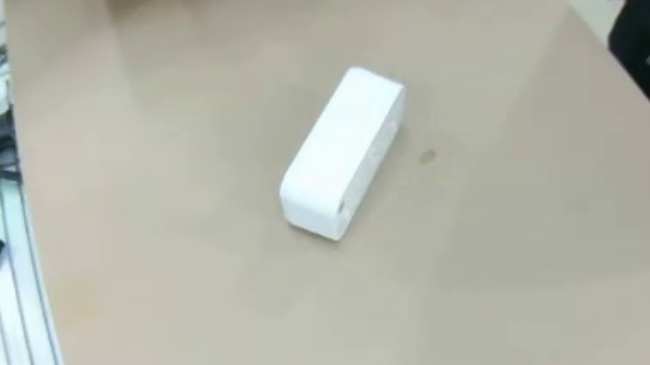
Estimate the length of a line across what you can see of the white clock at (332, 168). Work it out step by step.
Actual span ~ 13.7 cm
Edge pixels: (301, 228), (382, 77)
Apparent span = sqrt((382 - 301)**2 + (228 - 77)**2) = 171 px
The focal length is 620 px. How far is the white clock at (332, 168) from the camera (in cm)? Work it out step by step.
Depth = focal length * actual span / apparent span = 620 * 13.7 / 171 = 49.7 cm
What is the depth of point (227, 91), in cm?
57.1
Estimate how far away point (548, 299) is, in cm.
49.0
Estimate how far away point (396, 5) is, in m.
0.618
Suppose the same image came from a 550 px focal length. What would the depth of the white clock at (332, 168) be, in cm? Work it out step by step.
Depth = focal length * actual span / apparent span = 550 * 13.7 / 171 = 44.1 cm
